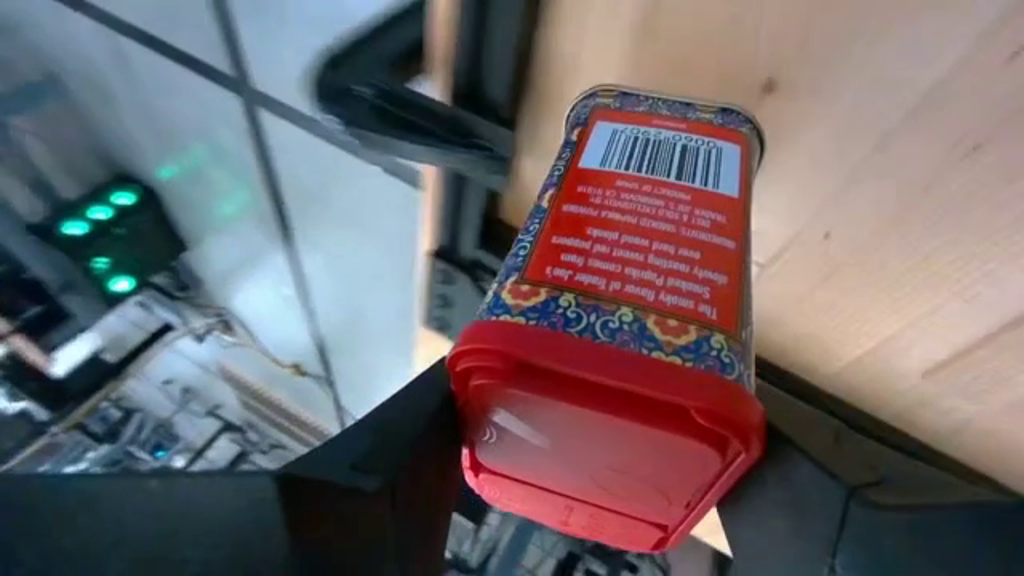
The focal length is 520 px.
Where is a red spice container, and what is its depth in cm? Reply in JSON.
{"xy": [602, 357], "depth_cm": 6.9}
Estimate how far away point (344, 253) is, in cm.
198.9
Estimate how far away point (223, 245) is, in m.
2.502
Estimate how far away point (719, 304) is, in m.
0.076
